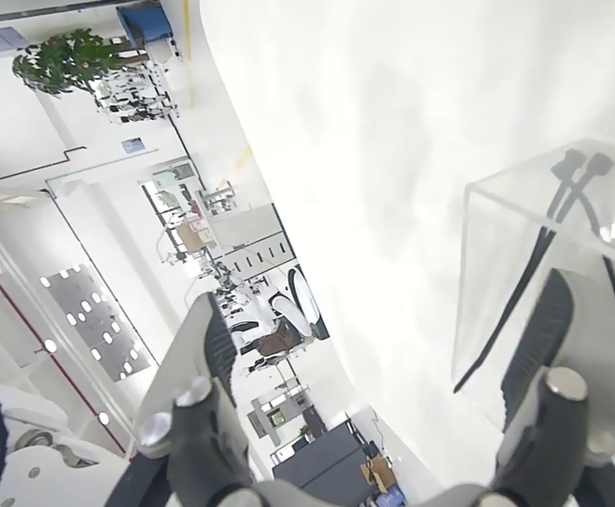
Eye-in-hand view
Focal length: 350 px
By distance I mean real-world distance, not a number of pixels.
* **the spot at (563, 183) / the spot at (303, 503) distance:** 5 inches.
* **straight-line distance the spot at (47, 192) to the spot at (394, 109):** 356 inches.
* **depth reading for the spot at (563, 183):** 4 inches.
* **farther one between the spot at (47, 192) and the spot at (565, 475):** The spot at (47, 192).
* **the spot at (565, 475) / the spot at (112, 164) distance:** 329 inches.
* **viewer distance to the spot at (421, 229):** 8 inches.
